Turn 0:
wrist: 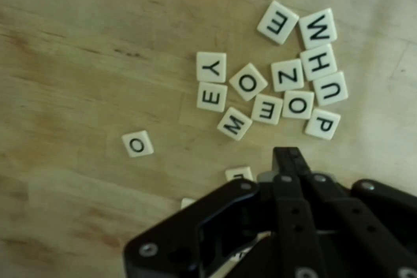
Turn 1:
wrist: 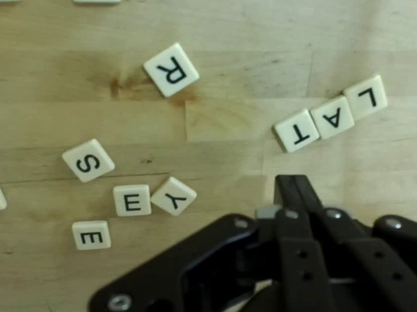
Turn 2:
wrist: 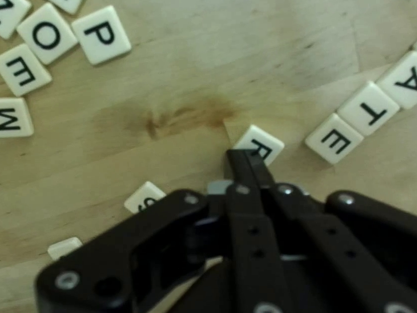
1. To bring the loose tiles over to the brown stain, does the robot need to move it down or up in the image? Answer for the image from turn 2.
down
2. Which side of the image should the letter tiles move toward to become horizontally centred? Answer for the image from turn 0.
left
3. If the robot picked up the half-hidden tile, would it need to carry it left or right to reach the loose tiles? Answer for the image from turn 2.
left
